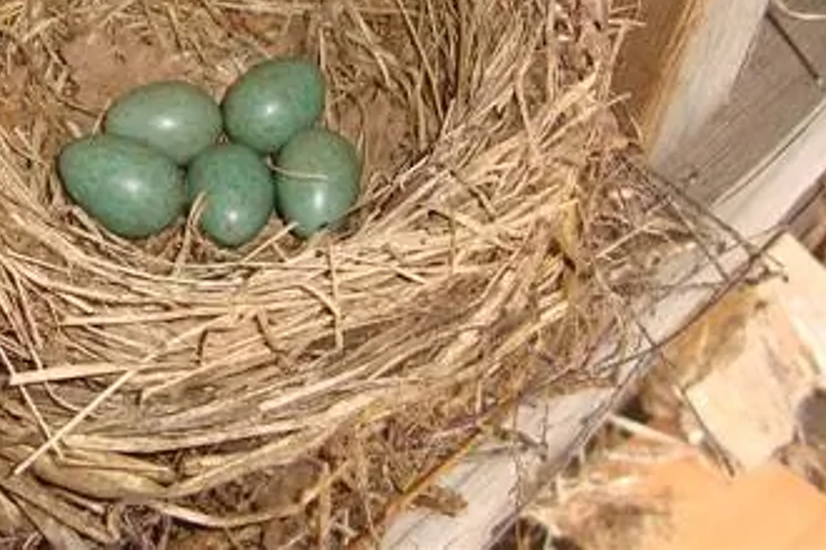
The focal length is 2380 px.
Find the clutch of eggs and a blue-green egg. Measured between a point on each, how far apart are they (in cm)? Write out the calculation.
Clutch of eggs: pixel (216, 163), depth ~ 54.8 cm
Blue-green egg: pixel (123, 183), depth ~ 53.2 cm
Difference across the image ~ 2.1 cm
Depth difference = 54.8 - 53.2 = 1.6 cm
Distance = sqrt(difference across the image**2 + depth difference**2) = sqrt(2.1**2 + 1.6**2) = 2.6 cm
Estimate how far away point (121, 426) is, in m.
0.466
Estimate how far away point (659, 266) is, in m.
0.549
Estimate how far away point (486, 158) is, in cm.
49.2
